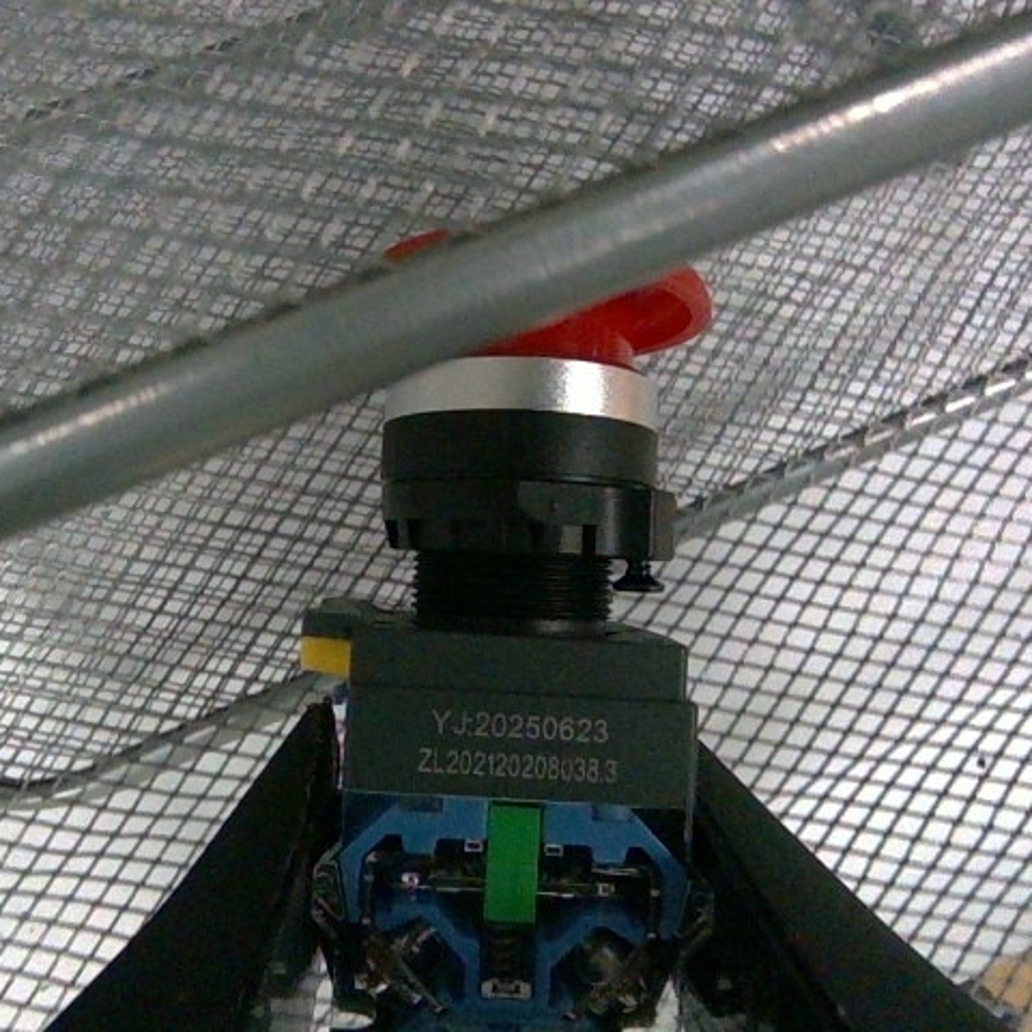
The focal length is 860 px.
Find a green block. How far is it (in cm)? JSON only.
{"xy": [514, 826], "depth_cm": 7.6}
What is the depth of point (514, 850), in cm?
7.6
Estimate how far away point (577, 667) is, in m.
0.076
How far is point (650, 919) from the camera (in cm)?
7.7
